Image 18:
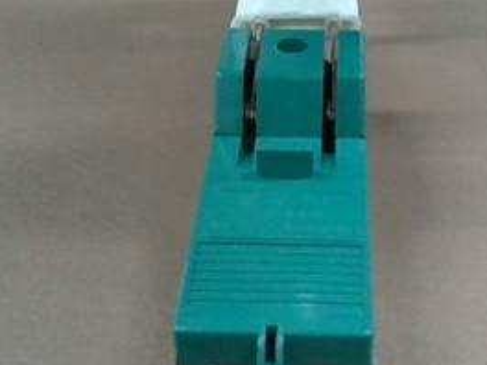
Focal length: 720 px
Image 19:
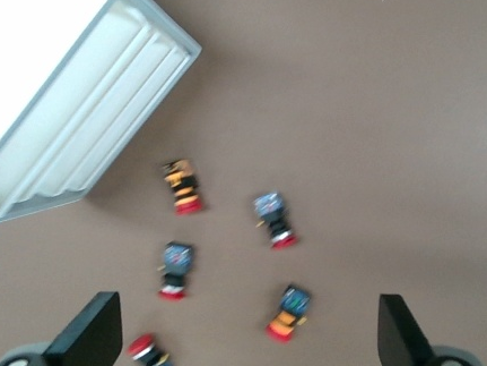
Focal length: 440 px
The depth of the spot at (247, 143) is 638 millimeters.
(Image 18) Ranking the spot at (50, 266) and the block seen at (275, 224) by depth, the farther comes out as the spot at (50, 266).
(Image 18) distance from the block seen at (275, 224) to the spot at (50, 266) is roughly 73 millimeters
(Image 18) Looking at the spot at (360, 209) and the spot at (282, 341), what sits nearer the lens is the spot at (282, 341).
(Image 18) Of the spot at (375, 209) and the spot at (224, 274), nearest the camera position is the spot at (224, 274).
